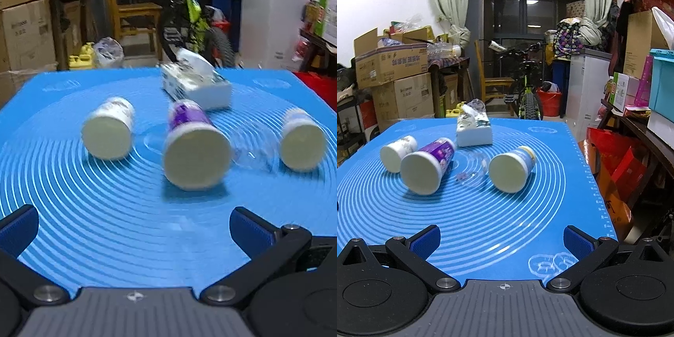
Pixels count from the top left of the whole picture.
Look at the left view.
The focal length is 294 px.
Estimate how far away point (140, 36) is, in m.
2.768
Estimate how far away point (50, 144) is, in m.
0.434
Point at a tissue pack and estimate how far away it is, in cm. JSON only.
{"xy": [194, 84], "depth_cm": 47.8}
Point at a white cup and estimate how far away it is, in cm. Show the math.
Position in the image: (108, 133)
Edge pixels: (81, 127), (132, 130)
Size in pixels = √((132 − 81)² + (130 − 127)²) = 51 px
Actual size ≈ 6.5 cm
Depth = focal length × actual size / size in pixels = 294 × 6.5 / 51 = 37.5 cm
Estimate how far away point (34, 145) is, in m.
0.433
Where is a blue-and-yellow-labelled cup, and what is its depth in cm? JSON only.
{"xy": [302, 140], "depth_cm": 33.1}
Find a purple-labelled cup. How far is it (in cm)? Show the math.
Position in the image: (194, 152)
Edge pixels: (164, 141), (232, 153)
Size in pixels = √((232 − 164)² + (153 − 141)²) = 69 px
Actual size ≈ 7.7 cm
Depth = focal length × actual size / size in pixels = 294 × 7.7 / 69 = 32.8 cm
